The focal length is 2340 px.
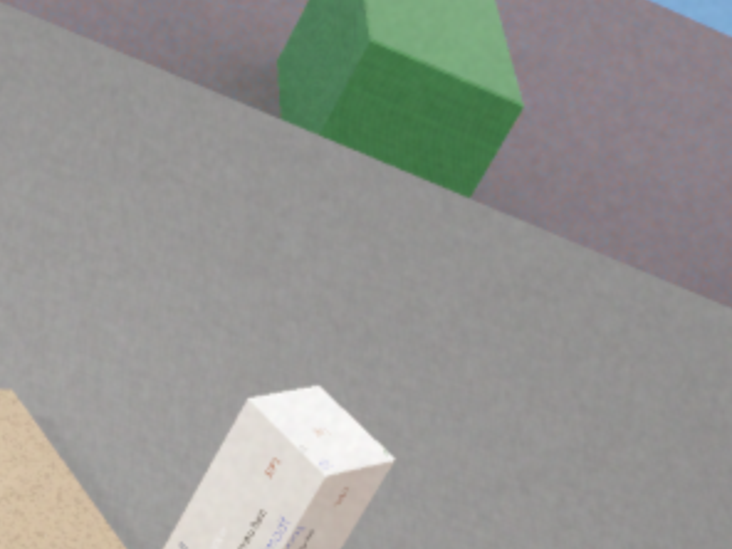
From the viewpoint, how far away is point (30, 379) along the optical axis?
1.651 metres

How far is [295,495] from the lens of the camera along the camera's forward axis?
1401mm

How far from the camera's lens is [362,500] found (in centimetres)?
144.7

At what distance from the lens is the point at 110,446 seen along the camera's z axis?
162.8 centimetres

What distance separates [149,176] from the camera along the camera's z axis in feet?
6.598

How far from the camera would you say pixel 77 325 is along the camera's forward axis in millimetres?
1745
